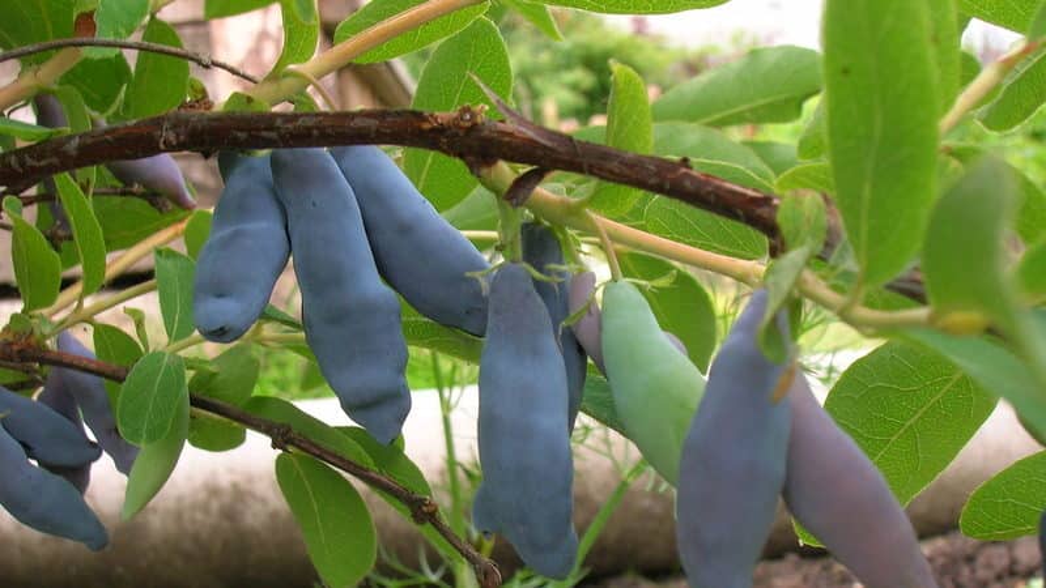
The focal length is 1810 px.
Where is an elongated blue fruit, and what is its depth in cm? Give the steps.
Location: (524, 429)
Edges: (511, 264), (540, 572)
Size in pixels = sqrt((540 - 511)^2 + (572 - 264)^2) = 309 px
Real size: about 2.5 cm
Distance = focal length * real size / size in pixels = 1810 * 2.5 / 309 = 14.6 cm
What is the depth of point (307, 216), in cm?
15.9
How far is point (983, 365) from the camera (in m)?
0.125
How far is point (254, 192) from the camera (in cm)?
16.3
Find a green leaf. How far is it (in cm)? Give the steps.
Location: (454, 94)
Edges: (429, 199), (483, 18)
Size in pixels = sqrt((483 - 429)^2 + (199 - 18)^2) = 189 px
Real size: about 2.0 cm
Distance = focal length * real size / size in pixels = 1810 * 2.0 / 189 = 19.2 cm
